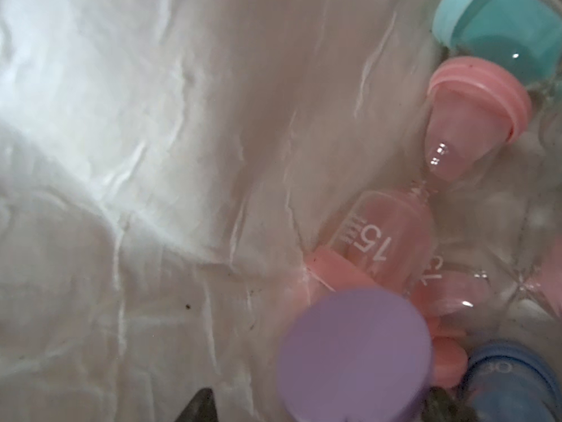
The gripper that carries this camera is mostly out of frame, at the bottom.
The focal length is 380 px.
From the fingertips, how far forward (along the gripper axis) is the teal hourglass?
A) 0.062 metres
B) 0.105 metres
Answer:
B)
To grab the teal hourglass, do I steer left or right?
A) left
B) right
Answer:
B)
